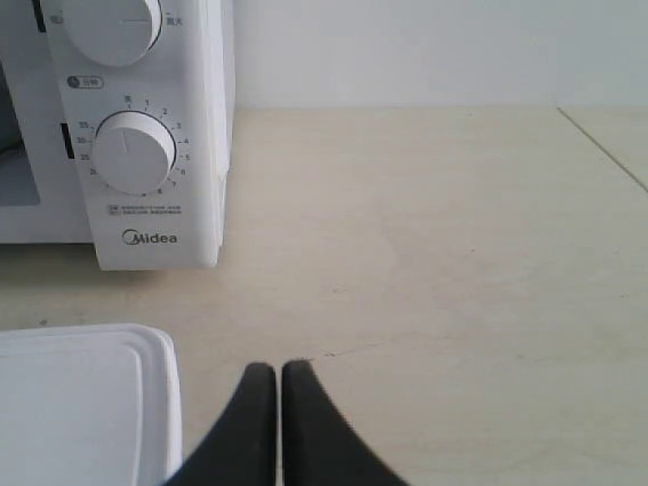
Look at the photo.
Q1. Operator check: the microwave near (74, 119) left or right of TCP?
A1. Left.

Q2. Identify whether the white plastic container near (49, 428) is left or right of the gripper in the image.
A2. Left.

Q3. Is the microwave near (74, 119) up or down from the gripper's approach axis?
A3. Up.

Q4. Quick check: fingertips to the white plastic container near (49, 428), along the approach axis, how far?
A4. 15.5 cm.

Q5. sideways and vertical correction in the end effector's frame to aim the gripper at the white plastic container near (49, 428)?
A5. Left by 12.5 cm, down by 12.4 cm.

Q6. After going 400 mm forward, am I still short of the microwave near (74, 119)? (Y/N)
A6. N.

